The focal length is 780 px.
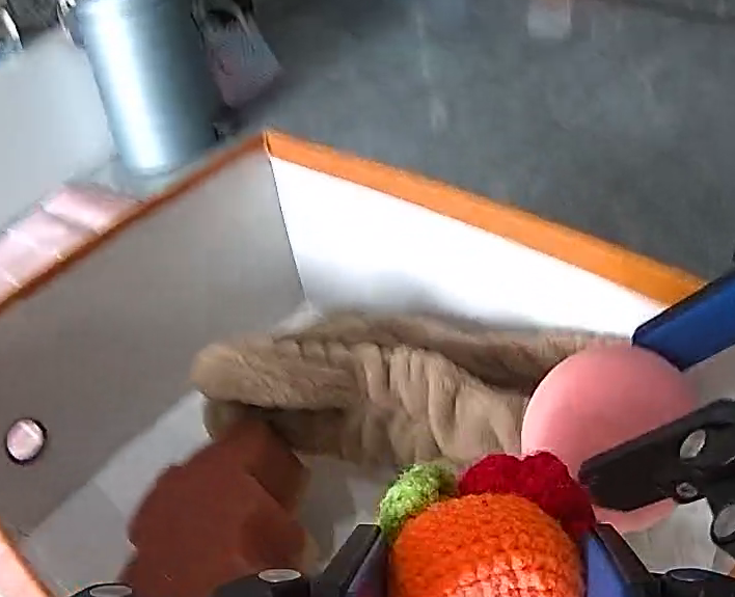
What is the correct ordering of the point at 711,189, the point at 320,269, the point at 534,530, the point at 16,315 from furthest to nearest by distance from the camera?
the point at 711,189
the point at 320,269
the point at 16,315
the point at 534,530

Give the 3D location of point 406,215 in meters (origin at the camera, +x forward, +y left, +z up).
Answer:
(0.317, -0.016, 0.034)

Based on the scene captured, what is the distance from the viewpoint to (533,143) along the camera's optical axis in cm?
139.0

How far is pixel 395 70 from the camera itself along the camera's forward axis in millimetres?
1759

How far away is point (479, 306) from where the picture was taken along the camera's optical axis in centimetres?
31.5

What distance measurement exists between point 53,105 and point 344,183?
136.0cm

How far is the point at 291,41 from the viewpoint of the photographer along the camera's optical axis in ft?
6.682

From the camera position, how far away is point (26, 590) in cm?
30.1

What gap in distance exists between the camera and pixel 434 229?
31.0 centimetres

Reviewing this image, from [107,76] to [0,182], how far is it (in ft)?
0.986

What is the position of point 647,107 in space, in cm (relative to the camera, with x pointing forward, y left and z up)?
(145.2, -54.9, 39.3)

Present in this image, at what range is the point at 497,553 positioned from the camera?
11.8 centimetres

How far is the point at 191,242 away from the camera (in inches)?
14.00

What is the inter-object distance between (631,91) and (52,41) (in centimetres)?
120.4

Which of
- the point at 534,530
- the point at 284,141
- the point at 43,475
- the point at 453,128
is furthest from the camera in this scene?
the point at 453,128

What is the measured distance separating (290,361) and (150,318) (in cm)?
10.6

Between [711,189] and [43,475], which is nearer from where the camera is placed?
[43,475]

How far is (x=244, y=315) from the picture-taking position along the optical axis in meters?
0.390

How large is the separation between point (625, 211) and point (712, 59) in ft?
2.343

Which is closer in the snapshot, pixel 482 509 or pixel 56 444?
pixel 482 509

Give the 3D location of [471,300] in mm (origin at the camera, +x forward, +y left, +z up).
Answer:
(316, -43, -1)

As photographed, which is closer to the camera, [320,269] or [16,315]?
[16,315]

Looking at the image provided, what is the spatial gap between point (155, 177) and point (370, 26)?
80.1cm
